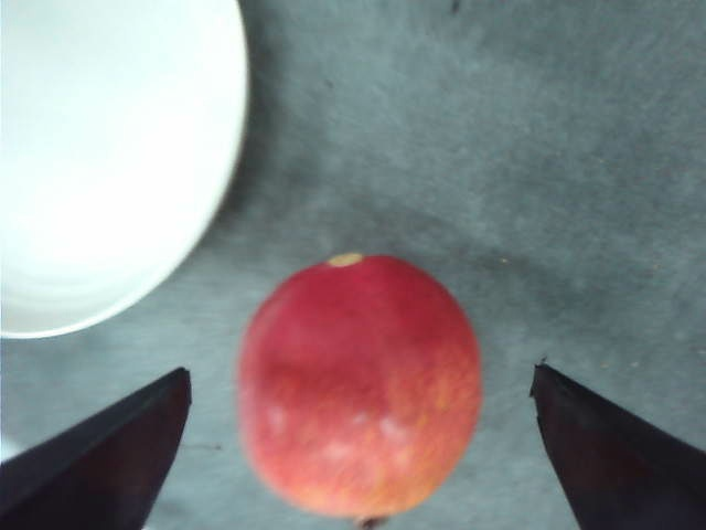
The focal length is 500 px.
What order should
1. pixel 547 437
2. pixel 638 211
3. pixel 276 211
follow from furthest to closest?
pixel 276 211
pixel 638 211
pixel 547 437

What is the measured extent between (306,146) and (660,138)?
130mm

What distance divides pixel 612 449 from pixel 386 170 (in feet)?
0.435

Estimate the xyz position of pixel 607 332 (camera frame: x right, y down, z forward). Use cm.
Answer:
(8.9, 2.5, 18.3)

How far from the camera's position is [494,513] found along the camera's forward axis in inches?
7.63

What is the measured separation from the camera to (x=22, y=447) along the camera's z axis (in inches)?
9.21

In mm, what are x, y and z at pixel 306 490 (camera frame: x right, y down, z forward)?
(-15, 60, 133)

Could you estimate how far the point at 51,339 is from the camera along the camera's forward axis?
22.9 cm

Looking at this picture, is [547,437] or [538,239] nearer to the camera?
[547,437]

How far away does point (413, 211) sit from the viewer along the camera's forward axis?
19.4 cm

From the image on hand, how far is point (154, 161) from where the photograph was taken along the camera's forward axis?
0.696 ft

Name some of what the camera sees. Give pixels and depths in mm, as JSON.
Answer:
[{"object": "pomegranate", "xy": [362, 383], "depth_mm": 126}, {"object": "white plate", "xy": [104, 155], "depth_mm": 218}]

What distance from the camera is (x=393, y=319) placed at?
0.443ft

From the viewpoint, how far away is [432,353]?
0.440 feet

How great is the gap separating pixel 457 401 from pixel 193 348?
126mm

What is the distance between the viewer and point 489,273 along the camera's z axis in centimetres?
19.0

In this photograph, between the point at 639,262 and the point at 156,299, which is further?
the point at 156,299

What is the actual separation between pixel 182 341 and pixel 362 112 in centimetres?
12.3
